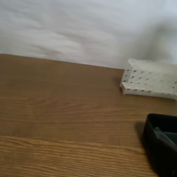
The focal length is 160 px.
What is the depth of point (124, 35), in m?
0.578
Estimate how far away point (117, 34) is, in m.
0.576
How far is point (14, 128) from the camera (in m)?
0.319
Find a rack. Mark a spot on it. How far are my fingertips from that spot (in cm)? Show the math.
Where the fingertips would meet: at (75, 147), depth ≈ 9.6 cm
Rack: at (152, 80), depth ≈ 46.5 cm
Ahead = object depth − fingertip depth = 46.5 − 9.6 = 36.9 cm
Right of the fingertips ≈ 22.6 cm
Down from the fingertips ≈ -6.1 cm
Distance = √(ahead² + right² + down²) = √(36.9² + 22.6² + (-6.1)²) = 43.7 cm
